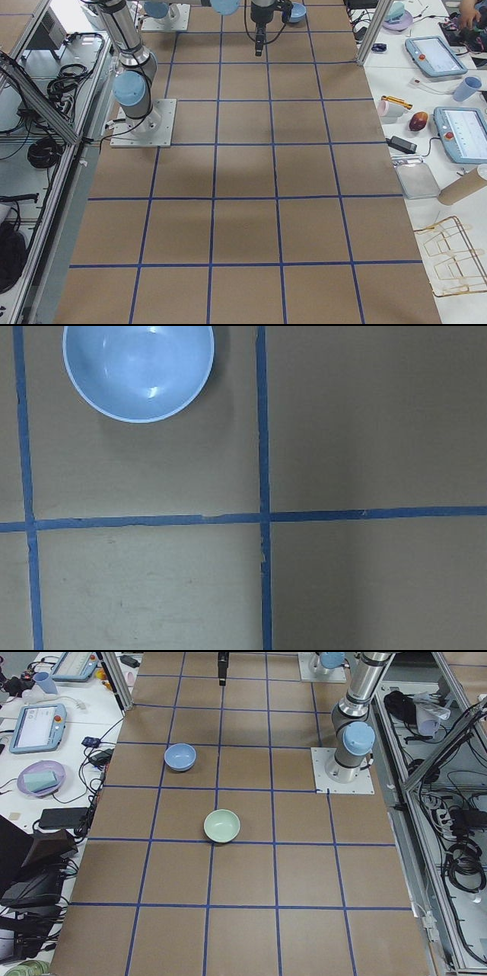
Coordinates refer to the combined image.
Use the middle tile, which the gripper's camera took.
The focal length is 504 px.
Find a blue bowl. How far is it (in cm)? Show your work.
Position in the image: (139, 344)
Edge pixels: (62, 346), (214, 346)
Apparent size = 214 - 62 = 152 px
True size ≈ 13.7 cm
Distance = focal length · true size / apparent size = 504 · 13.7 / 152 = 45.4 cm
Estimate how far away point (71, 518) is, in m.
0.524
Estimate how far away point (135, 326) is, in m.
0.492
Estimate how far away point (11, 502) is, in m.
0.522
